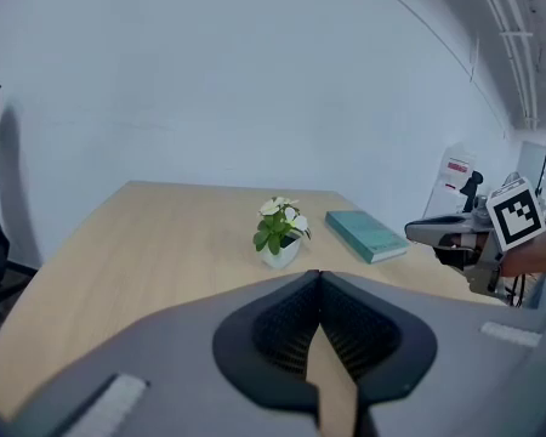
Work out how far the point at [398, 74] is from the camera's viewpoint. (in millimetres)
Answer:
737 millimetres
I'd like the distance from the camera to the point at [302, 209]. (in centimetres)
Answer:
69 centimetres
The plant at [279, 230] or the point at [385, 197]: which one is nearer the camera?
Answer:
The plant at [279, 230]
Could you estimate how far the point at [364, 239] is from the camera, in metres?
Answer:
0.46 metres
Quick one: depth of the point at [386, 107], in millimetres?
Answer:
831 millimetres
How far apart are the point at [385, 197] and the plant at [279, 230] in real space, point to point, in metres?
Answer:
1.14 metres
